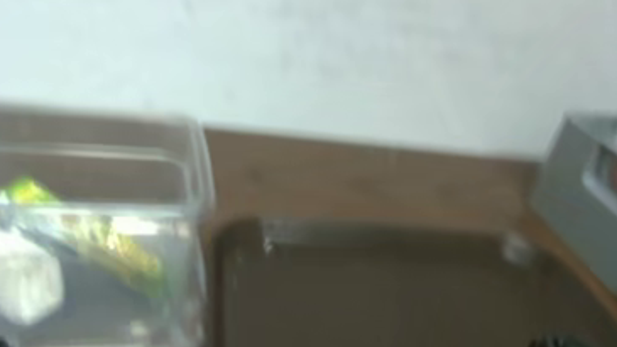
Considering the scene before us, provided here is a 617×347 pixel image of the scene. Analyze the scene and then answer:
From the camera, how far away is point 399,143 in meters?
0.667

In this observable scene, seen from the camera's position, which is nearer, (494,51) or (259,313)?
(259,313)

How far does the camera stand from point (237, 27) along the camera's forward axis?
22.56 inches

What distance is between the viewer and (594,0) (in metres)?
0.616

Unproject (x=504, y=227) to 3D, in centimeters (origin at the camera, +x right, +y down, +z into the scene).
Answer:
(18.7, 5.2, 54.2)

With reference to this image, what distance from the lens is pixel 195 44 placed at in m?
0.575

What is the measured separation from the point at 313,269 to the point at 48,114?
0.228 meters

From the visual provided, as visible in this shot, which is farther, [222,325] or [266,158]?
[266,158]

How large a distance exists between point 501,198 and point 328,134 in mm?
200

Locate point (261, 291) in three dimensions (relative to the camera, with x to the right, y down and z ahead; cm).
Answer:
(-3.5, 8.5, 39.4)

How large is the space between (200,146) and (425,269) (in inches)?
8.54

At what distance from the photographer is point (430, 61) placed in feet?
2.042

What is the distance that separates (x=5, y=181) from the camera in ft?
1.283

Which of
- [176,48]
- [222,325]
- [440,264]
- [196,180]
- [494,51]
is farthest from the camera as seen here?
[494,51]

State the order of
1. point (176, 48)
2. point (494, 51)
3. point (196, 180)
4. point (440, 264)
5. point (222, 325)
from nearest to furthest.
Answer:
point (196, 180)
point (222, 325)
point (440, 264)
point (176, 48)
point (494, 51)

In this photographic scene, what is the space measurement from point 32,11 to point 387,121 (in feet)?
1.316

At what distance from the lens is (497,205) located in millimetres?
579

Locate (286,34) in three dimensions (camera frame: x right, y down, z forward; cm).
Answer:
(-2.4, -14.7, 58.4)

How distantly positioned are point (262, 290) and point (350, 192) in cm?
18.7

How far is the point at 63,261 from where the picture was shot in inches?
11.47

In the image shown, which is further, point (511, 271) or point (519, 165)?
point (519, 165)

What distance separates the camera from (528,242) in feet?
1.619

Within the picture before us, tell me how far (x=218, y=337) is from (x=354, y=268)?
135 millimetres
